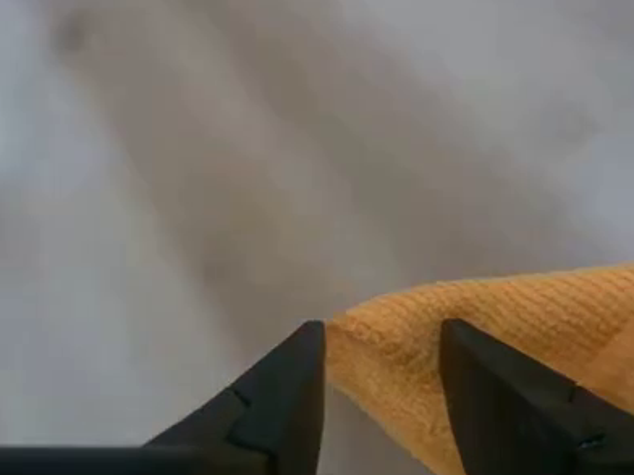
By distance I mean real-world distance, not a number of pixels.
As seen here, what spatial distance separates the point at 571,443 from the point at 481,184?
6.0 centimetres

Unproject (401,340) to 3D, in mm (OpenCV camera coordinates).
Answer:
(17, 21, 104)

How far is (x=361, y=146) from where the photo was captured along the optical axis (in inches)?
4.82

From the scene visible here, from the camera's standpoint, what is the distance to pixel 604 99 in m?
0.10

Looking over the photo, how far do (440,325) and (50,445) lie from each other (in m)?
0.11

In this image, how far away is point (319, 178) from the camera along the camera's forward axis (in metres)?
0.12

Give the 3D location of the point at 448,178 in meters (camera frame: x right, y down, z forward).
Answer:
(0.028, -0.012, 0.111)

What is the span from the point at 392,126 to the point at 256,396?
73 millimetres

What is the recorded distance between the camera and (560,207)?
0.10 meters

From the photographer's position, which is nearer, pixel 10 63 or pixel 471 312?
pixel 471 312

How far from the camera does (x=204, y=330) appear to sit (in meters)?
0.13

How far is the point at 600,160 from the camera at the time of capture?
99 mm

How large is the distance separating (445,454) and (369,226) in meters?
0.05

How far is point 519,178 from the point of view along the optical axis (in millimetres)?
104

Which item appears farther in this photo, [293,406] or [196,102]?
[196,102]

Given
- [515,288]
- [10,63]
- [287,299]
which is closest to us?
[515,288]

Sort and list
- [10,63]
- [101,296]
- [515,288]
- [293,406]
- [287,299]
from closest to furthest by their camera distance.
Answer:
1. [293,406]
2. [515,288]
3. [287,299]
4. [101,296]
5. [10,63]

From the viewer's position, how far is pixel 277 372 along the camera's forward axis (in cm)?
7.9

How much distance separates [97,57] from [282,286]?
0.11 m

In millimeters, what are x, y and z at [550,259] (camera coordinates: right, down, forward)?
(44, 4, 98)

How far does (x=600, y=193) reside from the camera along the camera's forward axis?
0.319 feet

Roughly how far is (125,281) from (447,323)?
89 mm

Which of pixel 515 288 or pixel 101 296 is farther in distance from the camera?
pixel 101 296
